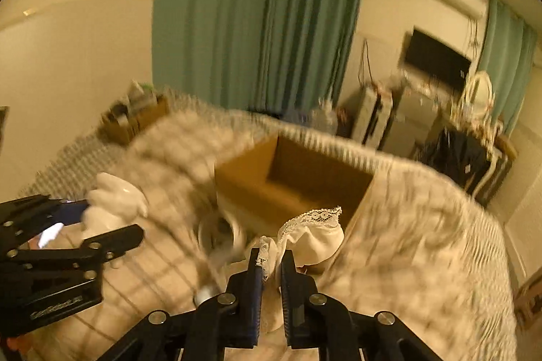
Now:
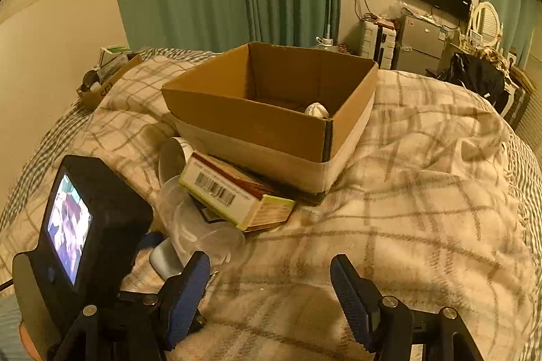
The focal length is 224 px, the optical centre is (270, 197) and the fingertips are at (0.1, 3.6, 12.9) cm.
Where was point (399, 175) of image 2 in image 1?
[376, 261]
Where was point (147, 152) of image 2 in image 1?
[187, 214]
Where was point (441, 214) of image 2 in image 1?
[399, 291]
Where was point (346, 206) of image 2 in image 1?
[339, 279]
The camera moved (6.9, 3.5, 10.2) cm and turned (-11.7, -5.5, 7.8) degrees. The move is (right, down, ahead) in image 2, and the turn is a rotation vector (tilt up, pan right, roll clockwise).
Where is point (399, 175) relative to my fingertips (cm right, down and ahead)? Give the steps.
Same point in image 1: (376, 261)
Lens distortion: too large to triangulate
Estimated depth ≈ 21.9 cm
Right of the camera ≈ 14.4 cm
Down from the camera ≈ -2.5 cm
From the fingertips = (right, down, depth) - fingertips = (14.4, -2.5, 21.9) - (0.1, 3.6, 12.9) = (14.3, -6.1, 9.0) cm
Between the fingers? no
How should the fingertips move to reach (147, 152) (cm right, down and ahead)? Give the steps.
Same point in image 1: (187, 214)
Lens distortion: too large to triangulate
Estimated depth ≈ 28.0 cm
Right of the camera ≈ -17.6 cm
Down from the camera ≈ -6.5 cm
From the fingertips = (right, down, depth) - fingertips = (-17.6, -6.5, 28.0) - (0.1, 3.6, 12.9) = (-17.7, -10.1, 15.1) cm
Between the fingers? no
